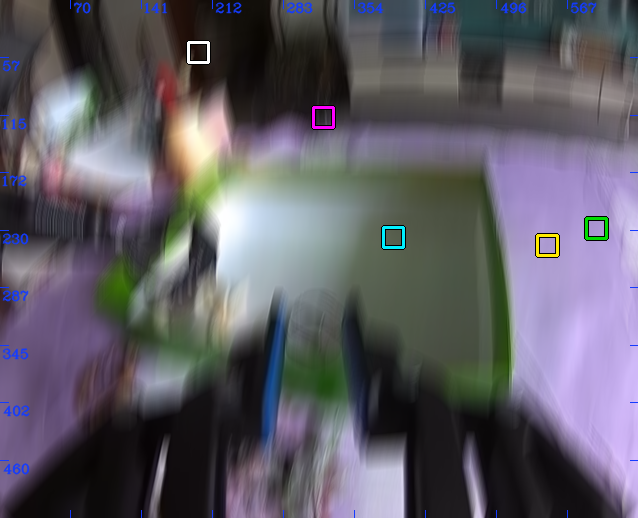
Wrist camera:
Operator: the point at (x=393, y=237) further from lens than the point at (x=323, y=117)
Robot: No.
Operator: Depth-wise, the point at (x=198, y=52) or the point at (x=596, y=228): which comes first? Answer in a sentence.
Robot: The point at (x=596, y=228) is nearer.
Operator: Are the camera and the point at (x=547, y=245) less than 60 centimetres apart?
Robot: Yes.
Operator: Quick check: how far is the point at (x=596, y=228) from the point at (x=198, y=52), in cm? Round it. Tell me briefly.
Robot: Somewhere around 291 centimetres.
